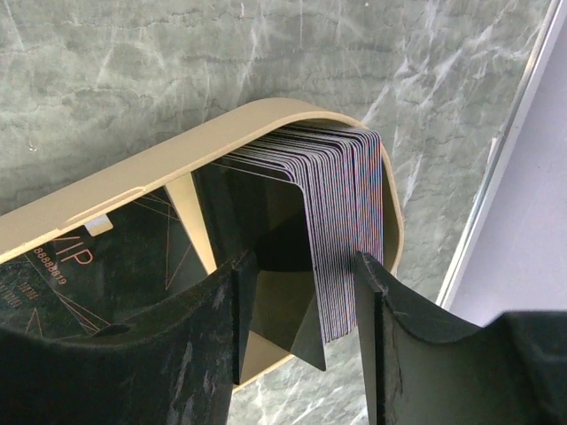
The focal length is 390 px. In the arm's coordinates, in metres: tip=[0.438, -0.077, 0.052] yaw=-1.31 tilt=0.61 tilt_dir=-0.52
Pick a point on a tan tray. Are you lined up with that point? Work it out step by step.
Tan tray: at (159, 167)
Where the gripper would land if lowered straight down: (304, 258)
Error right in the image ≈ -0.045 m
Error up in the image ≈ 0.039 m
Image right, in the arm's axes = (cos(yaw), sin(yaw)) = (cos(-1.31), sin(-1.31)) = (0.258, -0.966)
Image up, in the arm's axes = (-sin(yaw), cos(yaw)) = (0.966, 0.258)
Move = error right * image right + error up * image up = -0.045 * (0.258, -0.966) + 0.039 * (0.966, 0.258) = (0.026, 0.054) m
New position = tip + move = (0.438, -0.077) + (0.026, 0.054) = (0.464, -0.023) m
Distance to move = sqrt(0.026^2 + 0.054^2) = 0.060 m
Lined up (within 0.02 m)? 0.060 >= 0.02, so no
